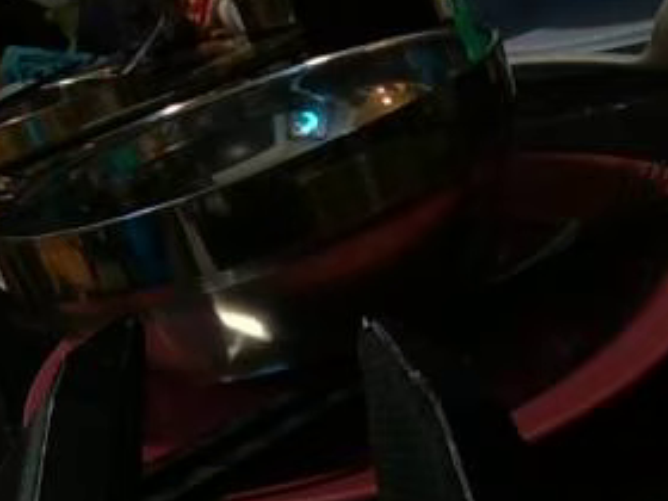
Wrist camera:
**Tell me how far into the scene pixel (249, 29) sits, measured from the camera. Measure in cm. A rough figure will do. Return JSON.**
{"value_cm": 87}

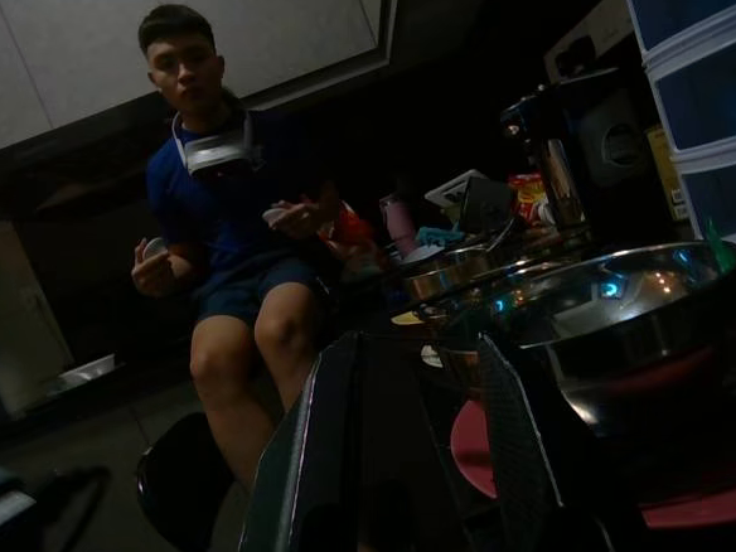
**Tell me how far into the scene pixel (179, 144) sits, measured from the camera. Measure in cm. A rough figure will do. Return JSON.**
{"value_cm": 127}

